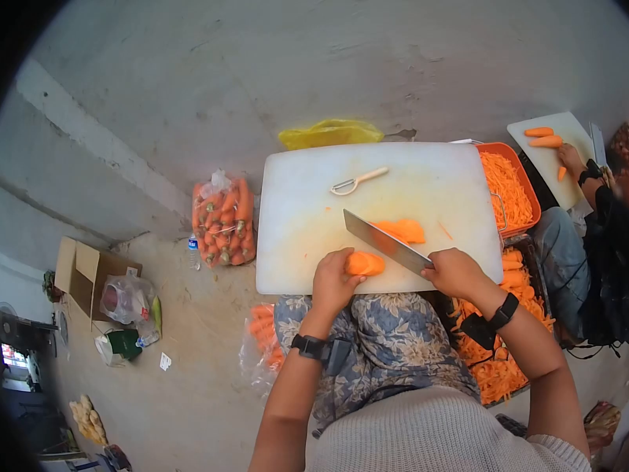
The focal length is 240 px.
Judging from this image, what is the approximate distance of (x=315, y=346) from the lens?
37.2 centimetres

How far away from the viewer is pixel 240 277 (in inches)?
39.70

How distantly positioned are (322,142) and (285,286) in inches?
20.27

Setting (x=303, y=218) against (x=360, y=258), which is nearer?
(x=360, y=258)

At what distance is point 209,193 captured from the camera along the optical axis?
2.713 ft

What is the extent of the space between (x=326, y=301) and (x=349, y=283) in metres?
0.06

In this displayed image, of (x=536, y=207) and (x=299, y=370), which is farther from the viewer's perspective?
(x=536, y=207)

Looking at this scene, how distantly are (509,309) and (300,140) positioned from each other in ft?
2.50

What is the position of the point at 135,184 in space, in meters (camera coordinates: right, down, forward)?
(-0.637, -0.189, 0.669)

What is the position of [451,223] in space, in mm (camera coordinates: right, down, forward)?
(293, -30, 463)

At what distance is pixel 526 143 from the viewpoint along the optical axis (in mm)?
529

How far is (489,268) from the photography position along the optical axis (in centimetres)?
40.8

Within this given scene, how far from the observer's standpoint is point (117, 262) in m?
1.14

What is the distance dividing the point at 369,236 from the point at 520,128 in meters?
0.70

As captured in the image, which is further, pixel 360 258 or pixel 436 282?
pixel 360 258

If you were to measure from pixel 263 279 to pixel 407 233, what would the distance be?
32.5cm

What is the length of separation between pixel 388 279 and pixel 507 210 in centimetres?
45.7

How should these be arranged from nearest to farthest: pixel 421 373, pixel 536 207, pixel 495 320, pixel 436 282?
pixel 495 320
pixel 436 282
pixel 421 373
pixel 536 207

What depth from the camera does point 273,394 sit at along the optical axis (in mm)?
325

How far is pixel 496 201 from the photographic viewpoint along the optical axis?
1.831ft

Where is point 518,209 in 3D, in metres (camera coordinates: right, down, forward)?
(0.620, -0.093, 0.545)

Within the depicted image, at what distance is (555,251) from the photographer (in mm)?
436

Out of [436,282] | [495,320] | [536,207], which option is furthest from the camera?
[536,207]
